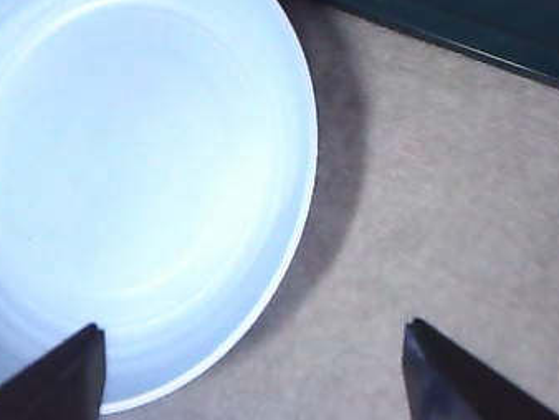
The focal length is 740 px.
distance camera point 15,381 Approximately 9.9cm.
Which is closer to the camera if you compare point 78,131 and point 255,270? Point 255,270 is closer.
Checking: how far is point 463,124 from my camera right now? Depth: 27.3cm.
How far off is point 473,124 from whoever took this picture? 27.2cm, roughly.
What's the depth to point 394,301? Somewhere near 27.4cm.
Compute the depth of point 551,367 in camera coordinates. Roughly 25.5cm.
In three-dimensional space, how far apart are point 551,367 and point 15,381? Roughly 20.2cm.
